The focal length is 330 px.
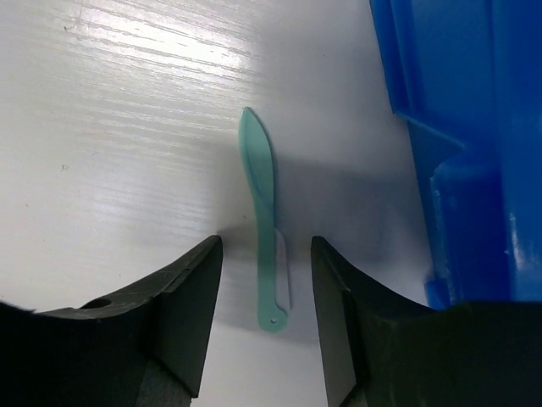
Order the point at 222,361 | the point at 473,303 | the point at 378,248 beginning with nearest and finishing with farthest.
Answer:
the point at 473,303 < the point at 378,248 < the point at 222,361

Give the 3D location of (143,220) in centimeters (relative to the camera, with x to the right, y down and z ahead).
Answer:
(-5.9, 0.9, 14.4)

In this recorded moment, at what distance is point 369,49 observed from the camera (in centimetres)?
11.8

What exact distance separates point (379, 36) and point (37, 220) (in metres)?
0.16

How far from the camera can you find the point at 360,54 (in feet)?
0.39

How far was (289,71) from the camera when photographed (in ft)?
0.40

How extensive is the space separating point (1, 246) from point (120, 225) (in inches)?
2.30

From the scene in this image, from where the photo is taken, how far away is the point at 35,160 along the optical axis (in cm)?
13.5

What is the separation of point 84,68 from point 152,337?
0.10 m

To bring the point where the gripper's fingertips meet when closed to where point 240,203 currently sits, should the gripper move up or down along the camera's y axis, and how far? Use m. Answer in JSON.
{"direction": "up", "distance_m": 0.018}

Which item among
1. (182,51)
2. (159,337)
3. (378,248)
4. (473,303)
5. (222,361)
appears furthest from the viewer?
(222,361)

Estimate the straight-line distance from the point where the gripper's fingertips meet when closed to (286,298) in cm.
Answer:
3.0

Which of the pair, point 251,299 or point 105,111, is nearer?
point 105,111

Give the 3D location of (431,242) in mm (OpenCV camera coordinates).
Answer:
(66, 18, 142)

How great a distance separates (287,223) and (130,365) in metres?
0.09

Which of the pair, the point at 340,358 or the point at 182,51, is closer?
the point at 340,358

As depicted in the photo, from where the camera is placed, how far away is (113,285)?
157 mm

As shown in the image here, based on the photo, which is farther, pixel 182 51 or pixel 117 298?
pixel 182 51

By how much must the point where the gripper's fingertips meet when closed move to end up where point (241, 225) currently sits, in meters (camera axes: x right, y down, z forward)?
(-0.010, -0.008, -0.005)

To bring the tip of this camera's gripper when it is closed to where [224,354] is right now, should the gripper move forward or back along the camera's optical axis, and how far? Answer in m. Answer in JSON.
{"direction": "forward", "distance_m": 0.022}

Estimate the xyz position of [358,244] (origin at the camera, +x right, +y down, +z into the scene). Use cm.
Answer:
(3.5, 1.9, 14.7)

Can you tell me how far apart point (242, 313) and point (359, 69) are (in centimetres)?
12.0

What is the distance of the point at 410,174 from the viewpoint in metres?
0.14

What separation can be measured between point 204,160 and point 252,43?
0.05 m

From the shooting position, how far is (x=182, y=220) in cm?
14.4

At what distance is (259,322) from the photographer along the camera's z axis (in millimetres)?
163

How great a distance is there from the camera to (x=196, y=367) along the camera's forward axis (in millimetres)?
107
